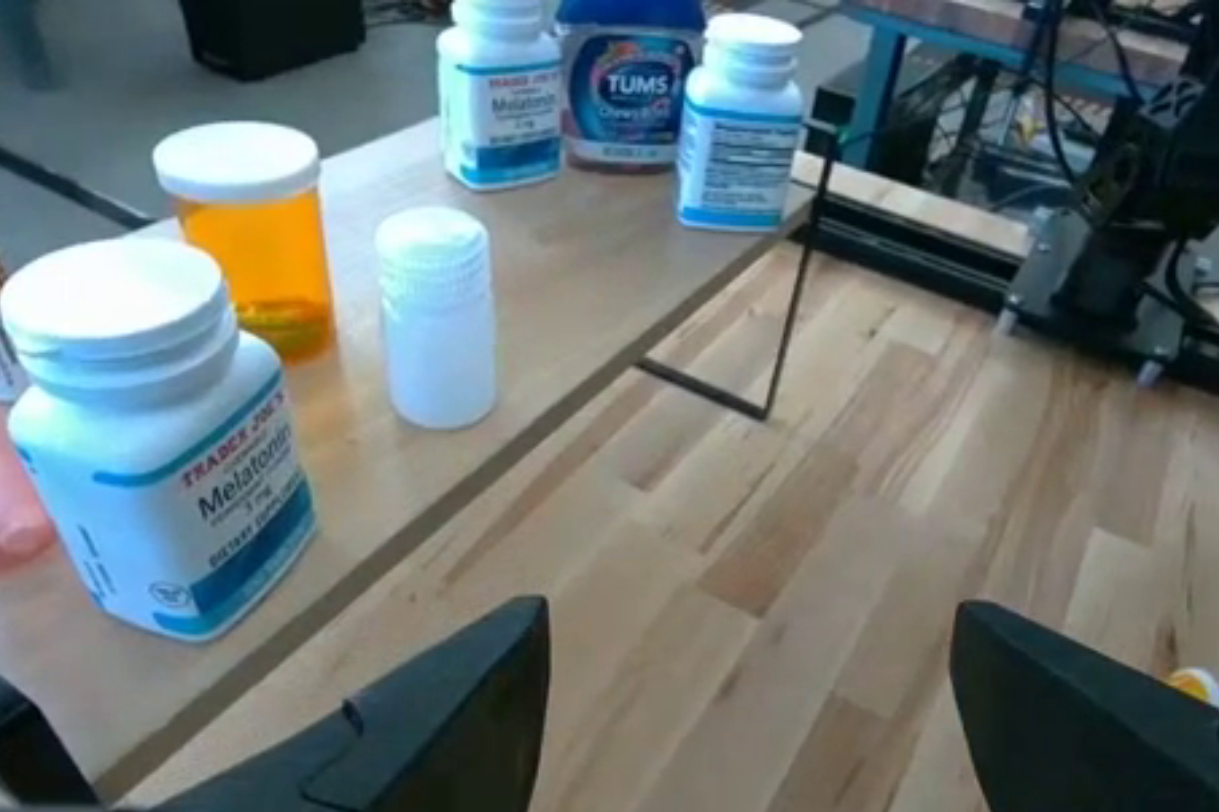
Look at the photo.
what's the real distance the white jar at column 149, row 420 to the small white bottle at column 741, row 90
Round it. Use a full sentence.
The distance from the white jar at column 149, row 420 to the small white bottle at column 741, row 90 is 11 inches.

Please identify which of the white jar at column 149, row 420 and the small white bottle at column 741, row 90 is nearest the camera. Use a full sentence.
Measured from the camera, the closer of the white jar at column 149, row 420 and the small white bottle at column 741, row 90 is the white jar.

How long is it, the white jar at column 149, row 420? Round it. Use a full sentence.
Along its longest axis, the white jar at column 149, row 420 measures 3 inches.

